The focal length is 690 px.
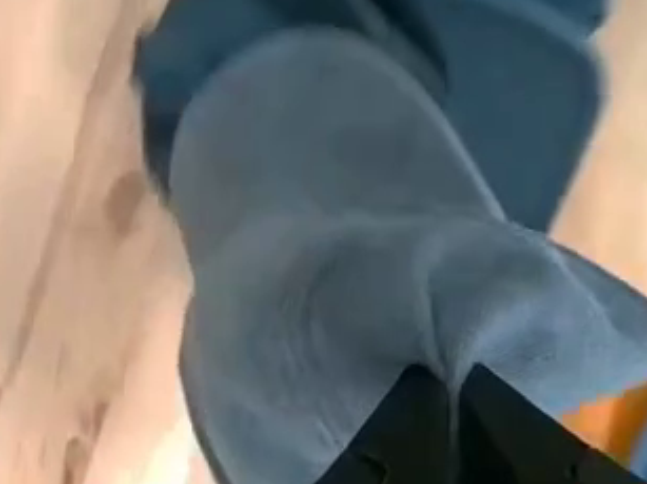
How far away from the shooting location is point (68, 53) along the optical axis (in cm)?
36.4

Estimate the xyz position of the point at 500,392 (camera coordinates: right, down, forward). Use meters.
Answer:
(0.024, 0.020, 0.089)

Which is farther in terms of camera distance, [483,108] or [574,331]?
[483,108]

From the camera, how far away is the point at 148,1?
371 mm

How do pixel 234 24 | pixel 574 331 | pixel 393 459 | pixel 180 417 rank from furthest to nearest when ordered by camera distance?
pixel 180 417 > pixel 234 24 > pixel 574 331 > pixel 393 459

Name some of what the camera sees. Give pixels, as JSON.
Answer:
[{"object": "grey hat", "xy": [357, 230]}]

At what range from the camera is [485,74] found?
0.313 meters

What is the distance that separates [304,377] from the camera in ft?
0.367

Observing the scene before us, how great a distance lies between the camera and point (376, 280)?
4.21 inches

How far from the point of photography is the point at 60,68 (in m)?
0.362

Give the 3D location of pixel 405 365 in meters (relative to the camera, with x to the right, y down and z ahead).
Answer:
(0.013, 0.019, 0.105)

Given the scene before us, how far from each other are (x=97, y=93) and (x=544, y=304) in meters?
0.305

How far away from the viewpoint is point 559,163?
32.6cm

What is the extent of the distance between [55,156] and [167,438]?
5.91 inches

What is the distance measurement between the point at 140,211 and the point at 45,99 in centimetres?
7.4

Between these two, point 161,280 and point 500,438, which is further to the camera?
point 161,280

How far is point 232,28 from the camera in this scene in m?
0.301

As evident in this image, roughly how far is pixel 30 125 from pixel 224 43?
0.387ft
